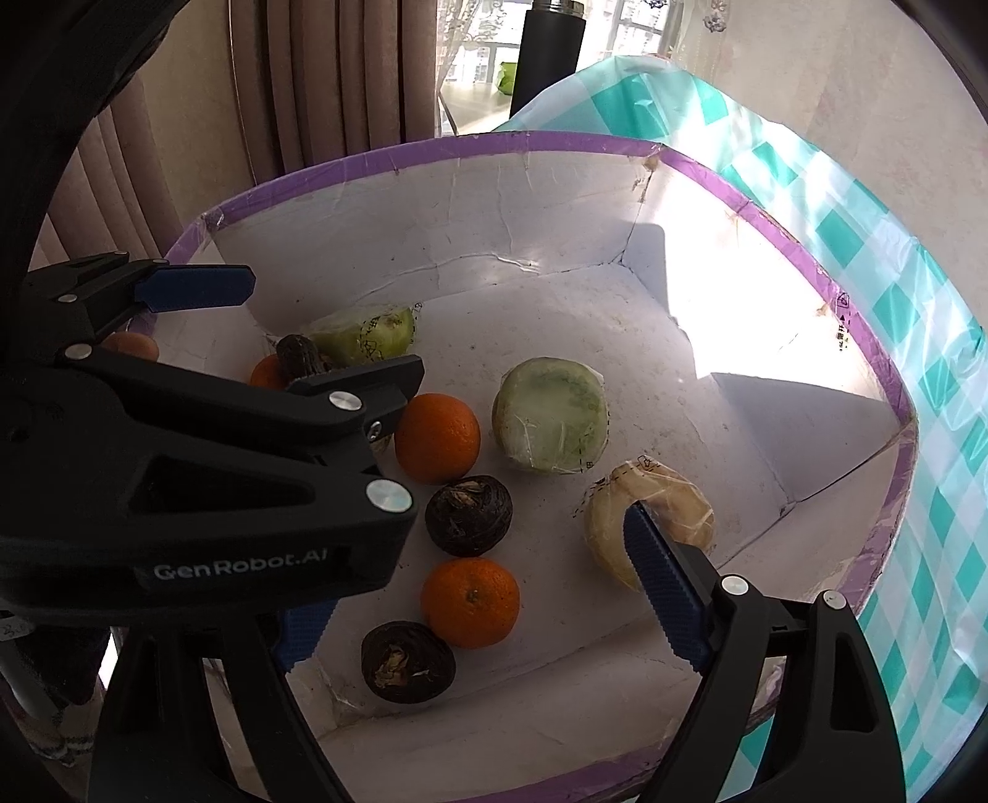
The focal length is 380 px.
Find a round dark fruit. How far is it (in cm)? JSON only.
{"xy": [468, 514], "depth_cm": 16.0}
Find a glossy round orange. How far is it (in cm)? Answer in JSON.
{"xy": [265, 375], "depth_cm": 18.0}
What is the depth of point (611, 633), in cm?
15.6
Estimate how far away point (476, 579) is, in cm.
14.1
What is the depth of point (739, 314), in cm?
20.7
